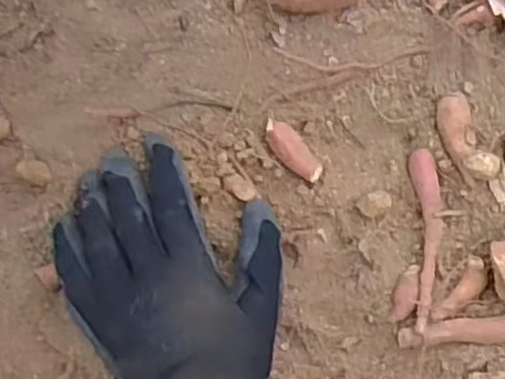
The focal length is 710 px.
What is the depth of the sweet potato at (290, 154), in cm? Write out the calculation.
Opposite edges: (266, 123), (319, 179)
Actual size ≈ 4.6 cm
Apparent size = sqrt((319 - 266)^2 + (179 - 123)^2) = 77 px
Distance from the camera = focal length * actual size / apparent size = 710 * 4.6 / 77 = 42.4 cm
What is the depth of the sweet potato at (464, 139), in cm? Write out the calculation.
Opposite edges: (440, 97), (486, 181)
Actual size ≈ 5.5 cm
Apparent size = sqrt((486 - 440)^2 + (181 - 97)^2) = 96 px
Distance from the camera = focal length * actual size / apparent size = 710 * 5.5 / 96 = 40.7 cm
